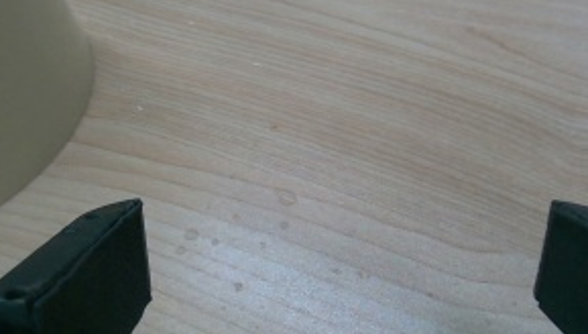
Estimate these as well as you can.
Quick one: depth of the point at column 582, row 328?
approximately 7.9 cm
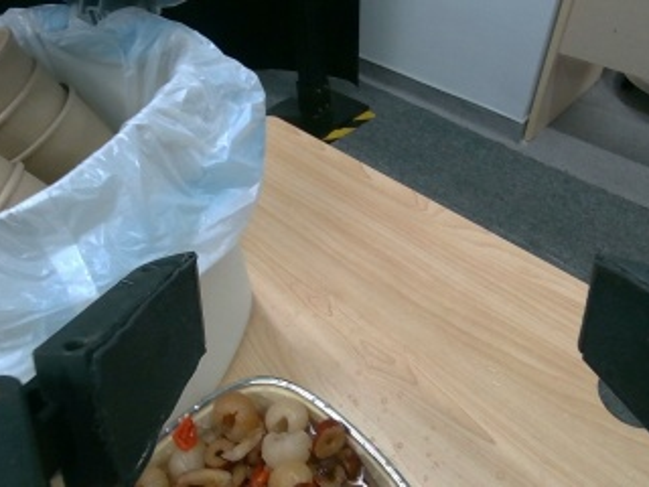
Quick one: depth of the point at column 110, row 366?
approximately 6.3 cm
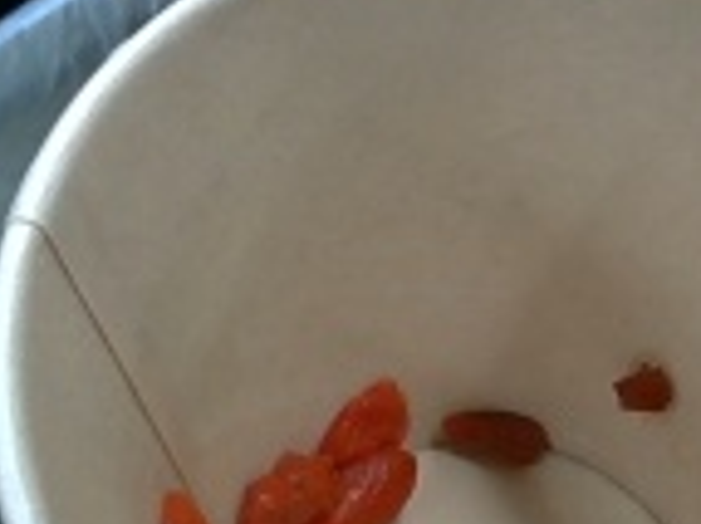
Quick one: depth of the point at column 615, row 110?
approximately 10.5 cm
